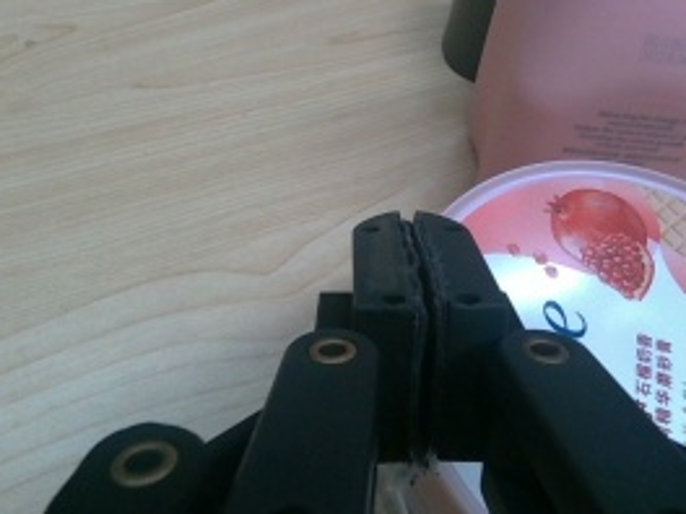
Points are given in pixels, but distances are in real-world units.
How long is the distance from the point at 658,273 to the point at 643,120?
0.174 ft

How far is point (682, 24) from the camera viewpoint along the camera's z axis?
0.136 metres

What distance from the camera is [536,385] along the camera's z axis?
0.067m

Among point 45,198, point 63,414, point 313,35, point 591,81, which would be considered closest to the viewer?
point 591,81

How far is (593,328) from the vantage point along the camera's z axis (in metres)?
0.097

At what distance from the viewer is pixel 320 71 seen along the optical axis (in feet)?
0.827

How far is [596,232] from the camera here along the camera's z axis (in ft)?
0.411

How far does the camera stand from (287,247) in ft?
0.664

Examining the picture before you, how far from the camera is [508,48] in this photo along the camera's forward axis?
0.549 ft

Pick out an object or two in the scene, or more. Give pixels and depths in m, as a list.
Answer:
- pink bottle [635, 50]: 0.140 m

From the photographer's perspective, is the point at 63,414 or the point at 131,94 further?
the point at 131,94

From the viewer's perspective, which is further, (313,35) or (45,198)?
(313,35)

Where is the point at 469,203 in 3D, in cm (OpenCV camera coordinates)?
(2.6, -1.1, 11.4)

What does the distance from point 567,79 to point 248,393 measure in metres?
0.128

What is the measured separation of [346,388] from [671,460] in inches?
1.35

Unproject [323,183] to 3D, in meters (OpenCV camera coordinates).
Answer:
(-0.007, -0.029, 0.219)

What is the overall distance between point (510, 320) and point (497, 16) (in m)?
0.137

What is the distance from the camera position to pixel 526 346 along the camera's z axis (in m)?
0.075
